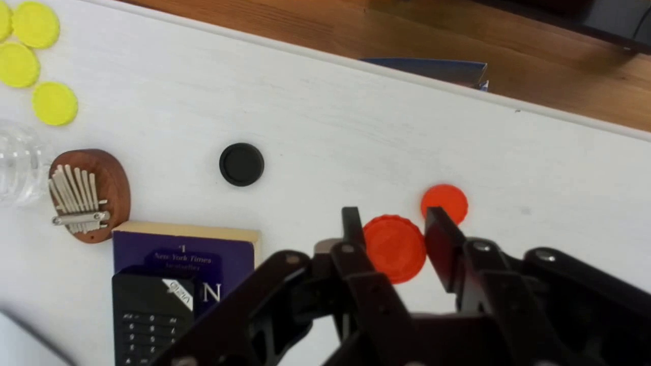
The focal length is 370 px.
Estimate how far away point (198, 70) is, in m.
0.261
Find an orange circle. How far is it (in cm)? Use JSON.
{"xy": [394, 238], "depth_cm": 16.8}
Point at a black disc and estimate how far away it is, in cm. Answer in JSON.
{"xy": [240, 160], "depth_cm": 26.4}
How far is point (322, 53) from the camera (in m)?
0.255
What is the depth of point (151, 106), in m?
0.269
